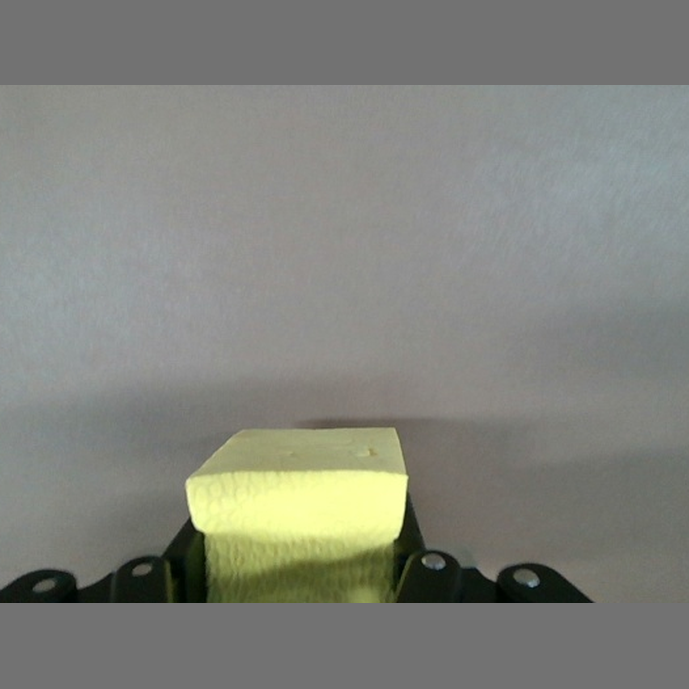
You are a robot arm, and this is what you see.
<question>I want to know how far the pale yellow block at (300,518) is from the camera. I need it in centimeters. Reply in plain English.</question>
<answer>Somewhere near 12.7 cm.</answer>
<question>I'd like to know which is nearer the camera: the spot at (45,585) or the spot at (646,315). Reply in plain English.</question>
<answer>the spot at (45,585)</answer>
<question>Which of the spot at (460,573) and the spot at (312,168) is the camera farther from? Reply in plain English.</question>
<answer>The more distant is the spot at (312,168).</answer>
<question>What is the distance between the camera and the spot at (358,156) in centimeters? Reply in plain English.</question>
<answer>It's 20.9 cm away.</answer>
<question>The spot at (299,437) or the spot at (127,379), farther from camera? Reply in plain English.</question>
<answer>Looks like the spot at (127,379).</answer>
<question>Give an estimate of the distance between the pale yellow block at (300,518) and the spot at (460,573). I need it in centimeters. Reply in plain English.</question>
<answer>About 4.0 cm, straight-line.</answer>
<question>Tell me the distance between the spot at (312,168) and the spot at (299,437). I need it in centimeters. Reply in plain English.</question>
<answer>~11.6 cm</answer>
